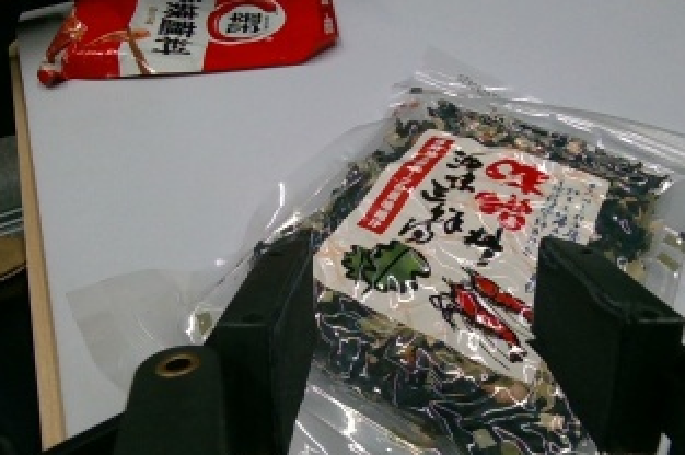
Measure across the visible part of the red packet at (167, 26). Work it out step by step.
Actual size ≈ 21.0 cm
Opposite edges: (54, 36), (334, 13)
Apparent size = √((334 − 54)² + (36 − 13)²) = 281 px
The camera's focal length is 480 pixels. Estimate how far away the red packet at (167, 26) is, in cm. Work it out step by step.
Depth = focal length × actual size / apparent size = 480 × 21.0 / 281 = 35.9 cm
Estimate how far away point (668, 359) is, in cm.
7.0
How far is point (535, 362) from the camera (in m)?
0.171
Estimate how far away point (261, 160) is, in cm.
27.5
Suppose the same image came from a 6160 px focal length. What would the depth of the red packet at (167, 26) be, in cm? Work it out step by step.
Depth = focal length × actual size / apparent size = 6160 × 21.0 / 281 = 460.4 cm
